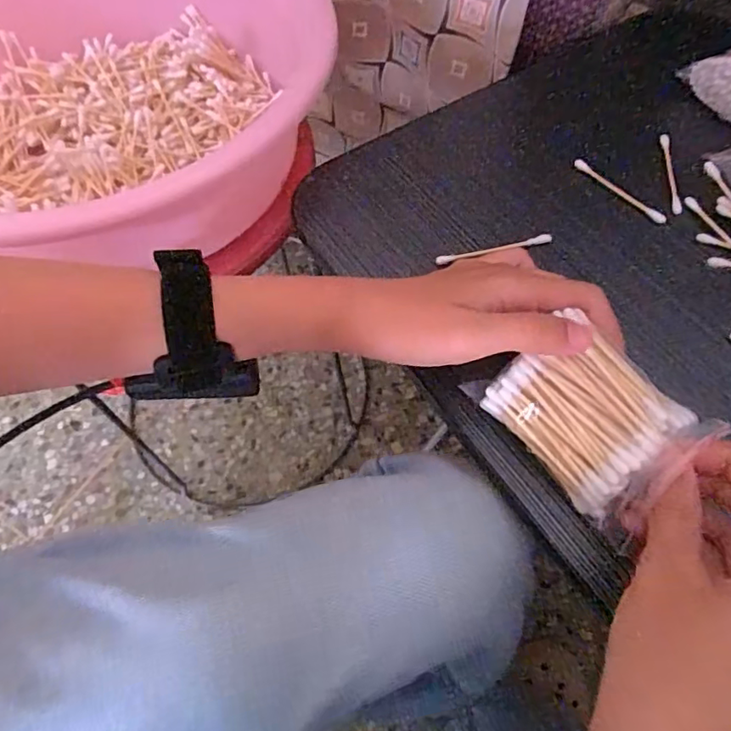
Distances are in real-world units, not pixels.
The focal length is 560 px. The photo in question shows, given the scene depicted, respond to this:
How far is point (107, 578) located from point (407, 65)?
0.49 meters

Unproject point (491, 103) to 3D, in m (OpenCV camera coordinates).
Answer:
(0.092, -0.191, 0.403)

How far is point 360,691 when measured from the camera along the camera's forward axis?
246 mm

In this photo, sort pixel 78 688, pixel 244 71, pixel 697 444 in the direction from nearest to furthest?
1. pixel 697 444
2. pixel 78 688
3. pixel 244 71

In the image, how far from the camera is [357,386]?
854 mm

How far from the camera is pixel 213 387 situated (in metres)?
0.32

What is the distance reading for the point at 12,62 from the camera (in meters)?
0.48

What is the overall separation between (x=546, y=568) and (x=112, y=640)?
0.20 m

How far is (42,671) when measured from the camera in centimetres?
26.1

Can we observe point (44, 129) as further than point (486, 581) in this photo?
Yes

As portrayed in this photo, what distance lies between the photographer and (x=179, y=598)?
256 millimetres

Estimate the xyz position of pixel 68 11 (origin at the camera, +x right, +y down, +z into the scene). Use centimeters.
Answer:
(-25.4, -30.3, 48.0)

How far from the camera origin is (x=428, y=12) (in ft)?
1.53

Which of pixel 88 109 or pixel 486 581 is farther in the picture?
pixel 88 109

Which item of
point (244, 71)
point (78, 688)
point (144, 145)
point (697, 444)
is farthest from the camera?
point (244, 71)

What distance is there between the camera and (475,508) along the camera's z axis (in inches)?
10.85

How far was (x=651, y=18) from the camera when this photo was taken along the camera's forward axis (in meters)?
0.41

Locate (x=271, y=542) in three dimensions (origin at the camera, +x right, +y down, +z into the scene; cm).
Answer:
(-4.4, 8.3, 26.4)

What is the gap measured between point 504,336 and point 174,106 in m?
0.36

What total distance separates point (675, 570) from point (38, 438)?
2.820 ft

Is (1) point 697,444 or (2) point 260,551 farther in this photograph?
(2) point 260,551

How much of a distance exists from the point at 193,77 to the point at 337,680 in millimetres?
452

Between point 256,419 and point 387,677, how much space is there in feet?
1.98
